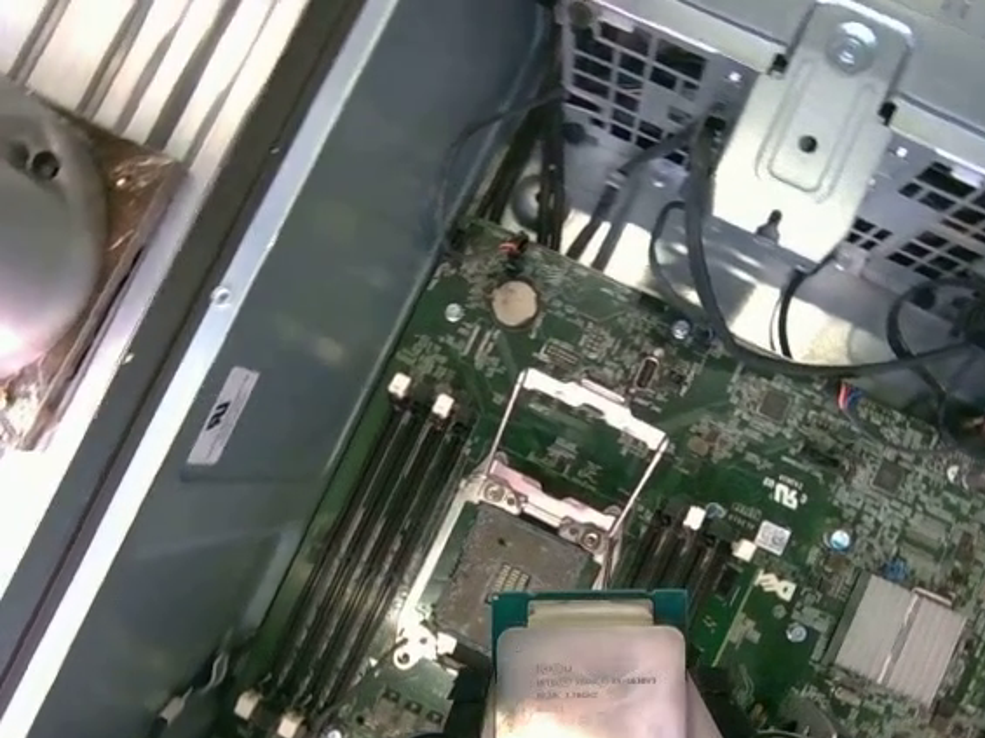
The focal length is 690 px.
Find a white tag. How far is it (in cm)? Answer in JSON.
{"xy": [241, 379], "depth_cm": 19.7}
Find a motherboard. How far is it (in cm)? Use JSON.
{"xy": [560, 435], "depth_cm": 30.4}
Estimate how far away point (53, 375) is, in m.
0.323
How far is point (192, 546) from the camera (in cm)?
21.4
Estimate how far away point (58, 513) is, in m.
0.154
